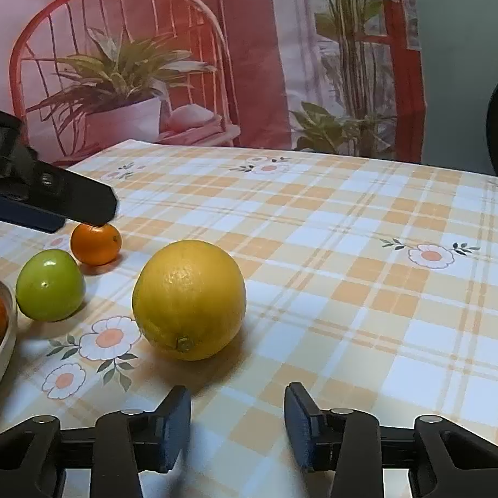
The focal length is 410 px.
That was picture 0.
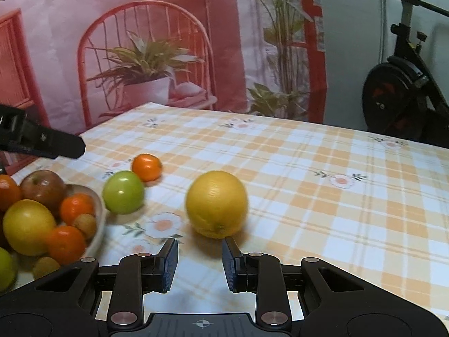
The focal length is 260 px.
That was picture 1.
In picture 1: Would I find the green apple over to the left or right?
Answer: Left.
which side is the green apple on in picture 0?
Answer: Left.
